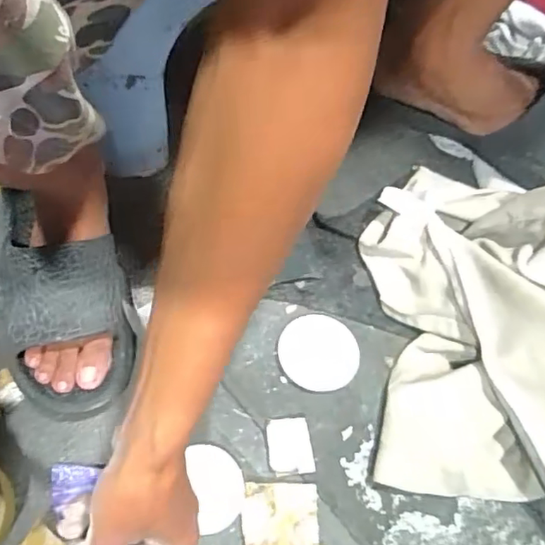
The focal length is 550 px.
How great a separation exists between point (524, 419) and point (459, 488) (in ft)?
0.234

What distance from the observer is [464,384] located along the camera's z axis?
1.567 ft

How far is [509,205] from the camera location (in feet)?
1.587

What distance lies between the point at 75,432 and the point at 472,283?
354 millimetres

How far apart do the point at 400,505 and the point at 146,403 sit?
246 mm

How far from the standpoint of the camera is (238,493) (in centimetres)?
44.3

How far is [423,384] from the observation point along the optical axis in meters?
0.479

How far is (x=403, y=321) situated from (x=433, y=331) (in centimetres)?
2.6

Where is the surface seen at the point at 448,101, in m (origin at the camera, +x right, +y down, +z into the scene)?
(0.154, -0.157, 0.547)

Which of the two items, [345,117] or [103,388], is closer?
[345,117]

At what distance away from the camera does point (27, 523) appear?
418 millimetres

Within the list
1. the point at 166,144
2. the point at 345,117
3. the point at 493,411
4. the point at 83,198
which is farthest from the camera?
the point at 166,144

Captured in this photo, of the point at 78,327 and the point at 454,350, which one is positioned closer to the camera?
the point at 78,327

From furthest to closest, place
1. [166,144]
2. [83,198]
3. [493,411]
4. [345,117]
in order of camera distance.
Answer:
[166,144] > [493,411] > [83,198] > [345,117]

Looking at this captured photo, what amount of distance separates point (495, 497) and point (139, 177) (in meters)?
0.423

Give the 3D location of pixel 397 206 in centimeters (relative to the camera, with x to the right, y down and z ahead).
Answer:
(10.9, -6.0, 53.6)

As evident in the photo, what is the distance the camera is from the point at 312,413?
47.3cm

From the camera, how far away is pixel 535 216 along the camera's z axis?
18.12 inches

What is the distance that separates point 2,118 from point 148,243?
329 mm

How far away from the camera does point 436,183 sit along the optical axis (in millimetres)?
578

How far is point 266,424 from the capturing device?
468mm

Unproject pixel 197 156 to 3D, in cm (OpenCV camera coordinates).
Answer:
(-3.9, -5.8, 27.5)

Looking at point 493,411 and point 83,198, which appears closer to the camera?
point 83,198
